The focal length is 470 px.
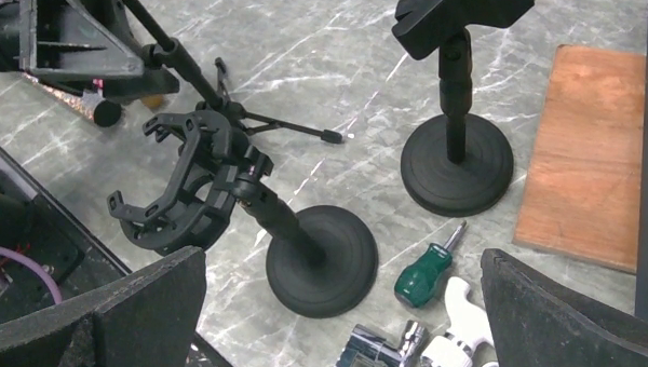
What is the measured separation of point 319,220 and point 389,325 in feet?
0.397

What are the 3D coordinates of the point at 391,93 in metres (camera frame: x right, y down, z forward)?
(0.075, -0.099, 0.515)

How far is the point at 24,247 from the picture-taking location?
21.38 inches

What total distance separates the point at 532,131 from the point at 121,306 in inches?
17.41

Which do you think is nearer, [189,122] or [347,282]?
[189,122]

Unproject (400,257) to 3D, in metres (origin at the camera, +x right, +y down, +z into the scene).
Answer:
(0.073, 0.071, 0.441)

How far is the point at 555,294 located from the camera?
9.7cm

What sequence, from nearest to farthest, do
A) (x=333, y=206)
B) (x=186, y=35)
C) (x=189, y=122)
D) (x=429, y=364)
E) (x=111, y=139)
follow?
1. (x=189, y=122)
2. (x=429, y=364)
3. (x=333, y=206)
4. (x=111, y=139)
5. (x=186, y=35)

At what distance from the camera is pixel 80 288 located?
1.700 ft

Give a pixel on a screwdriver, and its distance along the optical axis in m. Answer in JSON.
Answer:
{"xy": [428, 270], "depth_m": 0.403}

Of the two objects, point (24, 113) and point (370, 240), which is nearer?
point (370, 240)

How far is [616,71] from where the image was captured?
444 millimetres

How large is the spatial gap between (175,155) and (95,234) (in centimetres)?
12.4

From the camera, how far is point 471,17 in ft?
0.884

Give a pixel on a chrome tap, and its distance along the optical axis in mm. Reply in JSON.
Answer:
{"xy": [388, 352], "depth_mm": 392}

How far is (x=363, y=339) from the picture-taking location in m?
0.396

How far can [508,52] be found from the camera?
49.8 centimetres

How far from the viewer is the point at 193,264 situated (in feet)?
0.463

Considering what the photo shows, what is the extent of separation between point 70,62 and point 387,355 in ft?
1.146
